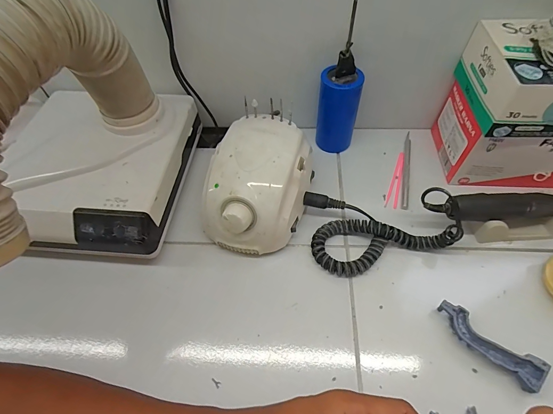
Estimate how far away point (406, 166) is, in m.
0.402
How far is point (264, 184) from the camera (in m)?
0.303
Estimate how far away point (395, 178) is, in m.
0.397
